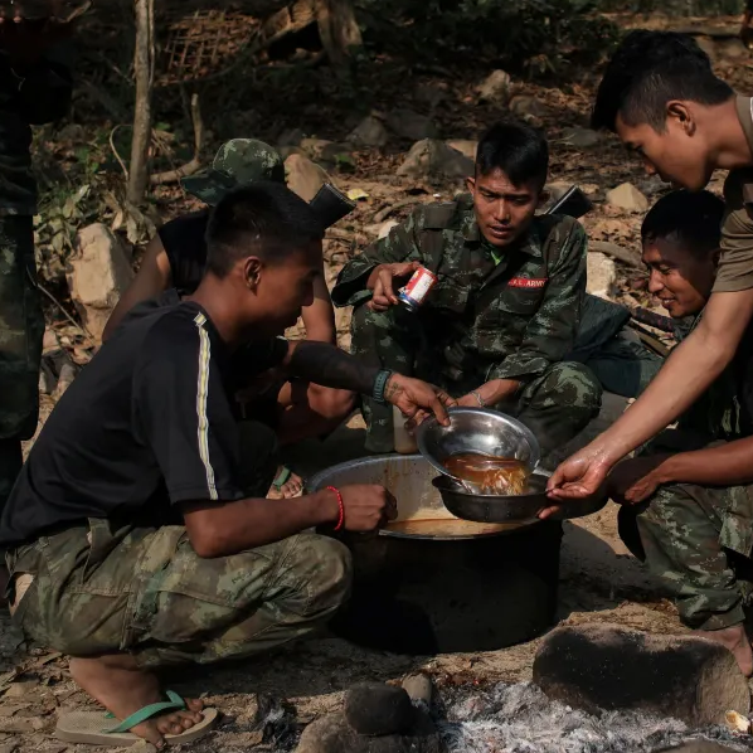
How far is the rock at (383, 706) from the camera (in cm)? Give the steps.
Edge pixels: (343, 709), (415, 709)
Actual size ≈ 16.9 cm
Apparent size = 415 - 343 = 72 px
Focal length ≈ 1270 px
Depth = focal length · actual size / apparent size = 1270 · 16.9 / 72 = 298.1 cm
